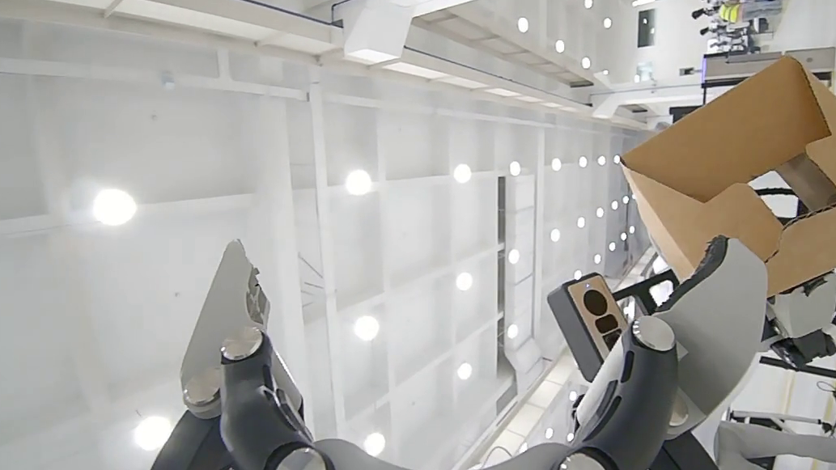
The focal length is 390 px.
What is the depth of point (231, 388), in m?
0.077
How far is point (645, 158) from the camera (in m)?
0.175
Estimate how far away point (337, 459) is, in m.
0.064
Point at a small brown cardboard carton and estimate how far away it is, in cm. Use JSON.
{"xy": [690, 176], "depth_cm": 16.7}
